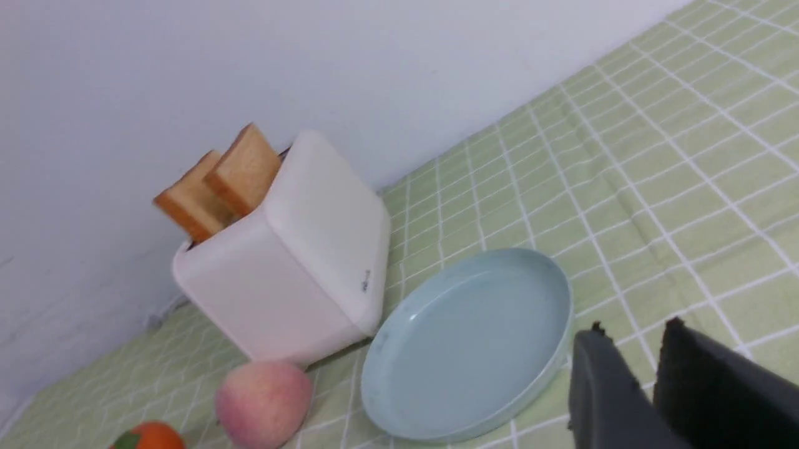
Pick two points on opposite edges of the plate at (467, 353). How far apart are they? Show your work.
Physical size ≈ 17.9 cm
Edge pixels: (377, 425), (562, 272)
Size in pixels = √((562 − 377)² + (425 − 272)²) = 240 px
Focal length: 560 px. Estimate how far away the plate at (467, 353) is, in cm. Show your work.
Distance = focal length × physical size / size in pixels = 560 × 17.9 / 240 = 41.8 cm
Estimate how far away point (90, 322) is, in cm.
100.3
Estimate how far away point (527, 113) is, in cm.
73.1
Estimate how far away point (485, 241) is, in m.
0.556
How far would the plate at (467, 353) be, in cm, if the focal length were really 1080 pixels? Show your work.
Distance = focal length × physical size / size in pixels = 1080 × 17.9 / 240 = 80.5 cm
